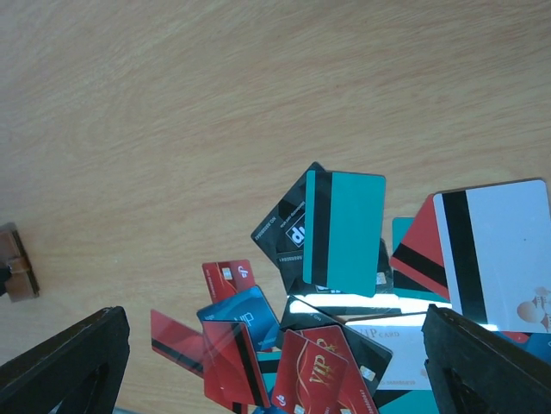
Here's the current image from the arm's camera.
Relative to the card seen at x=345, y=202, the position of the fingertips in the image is lower.
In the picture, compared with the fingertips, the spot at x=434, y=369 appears lower.
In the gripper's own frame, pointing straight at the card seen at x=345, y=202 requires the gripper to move down.
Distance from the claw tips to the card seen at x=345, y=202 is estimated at 146 mm.
